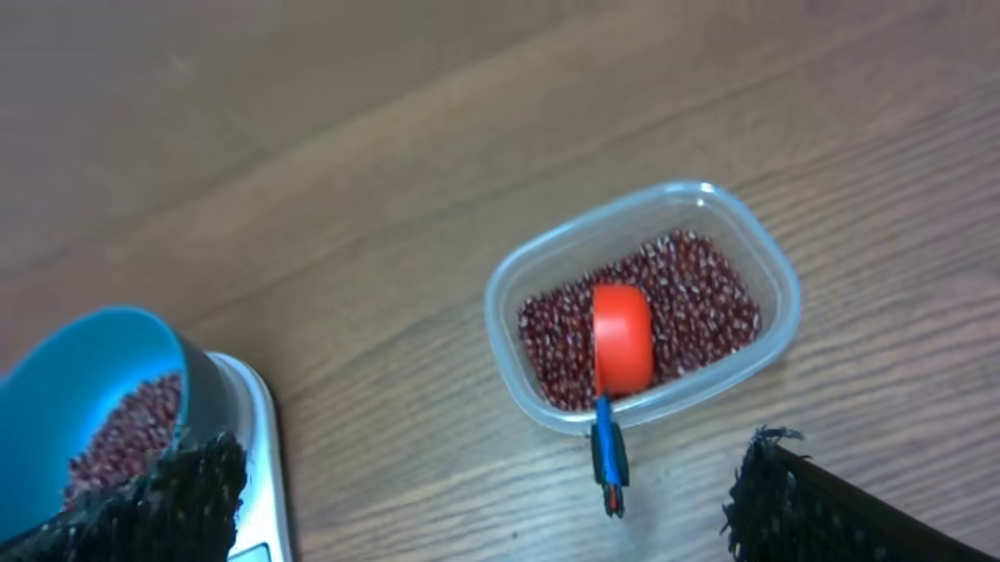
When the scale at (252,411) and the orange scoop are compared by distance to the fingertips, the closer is the orange scoop.
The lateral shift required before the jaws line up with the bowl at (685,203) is 111 mm to the right.
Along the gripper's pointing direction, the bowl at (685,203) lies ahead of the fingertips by 221 mm.
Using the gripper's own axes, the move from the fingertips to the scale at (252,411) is 175 mm to the left, 165 mm down and 216 mm forward.
